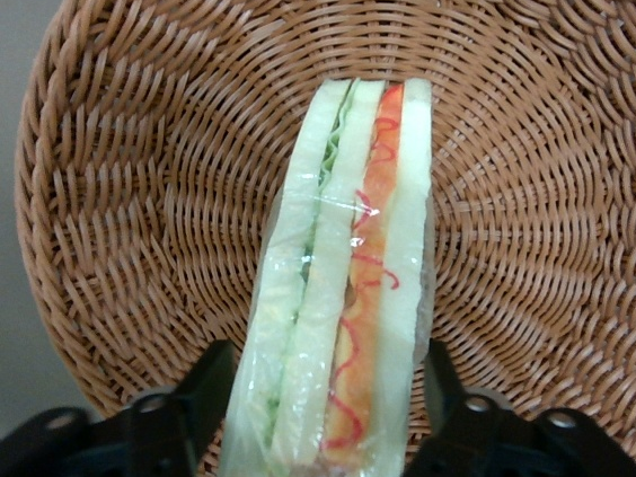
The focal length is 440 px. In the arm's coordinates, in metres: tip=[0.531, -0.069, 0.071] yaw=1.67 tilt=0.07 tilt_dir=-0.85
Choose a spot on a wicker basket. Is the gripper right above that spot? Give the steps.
Wicker basket: pixel (565, 222)
Where the gripper would land: (331, 356)
Gap right in the picture ≈ 0.102 m
Gap up in the picture ≈ 0.039 m
Picture right, in the arm's axes = (cos(yaw), sin(yaw)) = (cos(1.67), sin(1.67)) = (-0.099, 0.995)
Picture up, in the arm's axes = (-sin(yaw), cos(yaw)) = (-0.995, -0.099)
Move = gap right * picture right + gap up * picture up = 0.102 * (-0.099, 0.995) + 0.039 * (-0.995, -0.099) = (-0.049, 0.098) m
Target = tip + move = (0.531, -0.069) + (-0.049, 0.098) = (0.482, 0.029) m
Length of the move = sqrt((-0.049)^2 + 0.098^2) = 0.110 m
Lined up (within 0.02 m)? 0.110 >= 0.02, so no
